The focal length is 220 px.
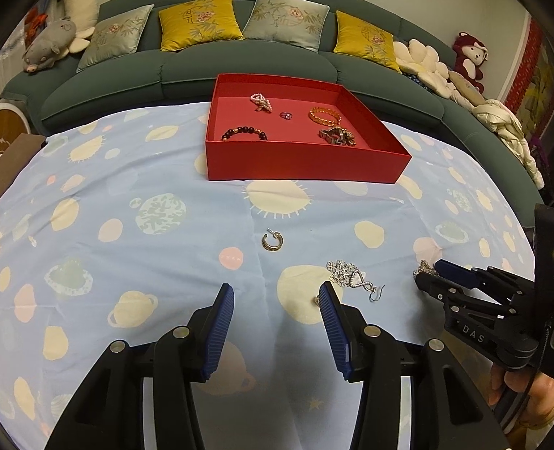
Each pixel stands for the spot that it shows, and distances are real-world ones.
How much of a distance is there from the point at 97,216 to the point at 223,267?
152 millimetres

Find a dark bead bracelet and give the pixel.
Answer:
(243, 133)

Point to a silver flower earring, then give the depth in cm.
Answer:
(350,278), 18.0 cm

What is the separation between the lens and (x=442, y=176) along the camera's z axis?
32.1cm

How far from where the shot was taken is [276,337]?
14.4cm

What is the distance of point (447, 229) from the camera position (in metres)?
0.24

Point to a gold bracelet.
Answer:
[324, 115]

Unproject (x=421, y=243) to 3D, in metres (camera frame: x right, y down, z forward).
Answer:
(0.164, 0.019, 0.216)

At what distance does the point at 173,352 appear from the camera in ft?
0.21

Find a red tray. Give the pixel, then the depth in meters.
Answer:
(305, 165), 0.226 meters

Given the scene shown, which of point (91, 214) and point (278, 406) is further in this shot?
point (91, 214)

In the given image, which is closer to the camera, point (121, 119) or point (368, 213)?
point (368, 213)

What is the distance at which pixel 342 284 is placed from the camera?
176mm

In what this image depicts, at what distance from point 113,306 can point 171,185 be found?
133 mm

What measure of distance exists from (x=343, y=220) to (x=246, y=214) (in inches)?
3.74

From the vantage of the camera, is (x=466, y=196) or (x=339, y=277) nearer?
(x=339, y=277)

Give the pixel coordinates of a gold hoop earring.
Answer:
(272,241)

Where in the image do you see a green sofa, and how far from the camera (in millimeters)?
(189, 67), 639 millimeters

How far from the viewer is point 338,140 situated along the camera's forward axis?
293 mm

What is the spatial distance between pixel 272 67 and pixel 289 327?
86.8 centimetres

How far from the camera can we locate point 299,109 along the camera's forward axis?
14.22 inches

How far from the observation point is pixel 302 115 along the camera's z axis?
349 mm

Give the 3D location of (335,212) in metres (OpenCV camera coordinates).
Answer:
(0.059, -0.013, 0.220)
